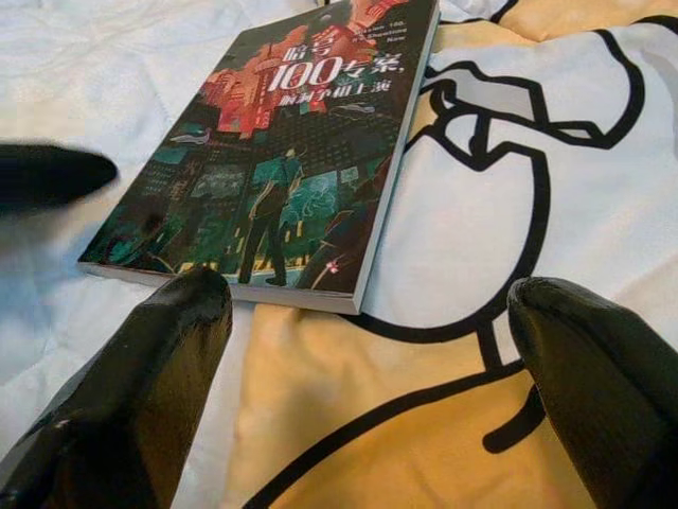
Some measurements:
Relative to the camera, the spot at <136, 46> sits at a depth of 308 millimetres.
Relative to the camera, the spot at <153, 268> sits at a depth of 181 millimetres.
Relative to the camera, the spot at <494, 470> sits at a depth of 120 millimetres.
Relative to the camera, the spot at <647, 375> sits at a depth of 61 millimetres.
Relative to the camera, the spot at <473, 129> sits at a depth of 192 millimetres.
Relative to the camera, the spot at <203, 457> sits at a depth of 165 millimetres.
